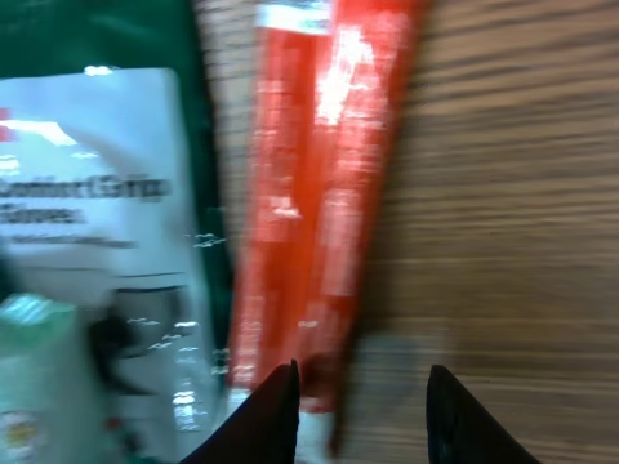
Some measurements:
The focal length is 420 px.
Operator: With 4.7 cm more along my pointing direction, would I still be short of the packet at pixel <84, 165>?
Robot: No
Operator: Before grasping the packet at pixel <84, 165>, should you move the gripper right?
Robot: No
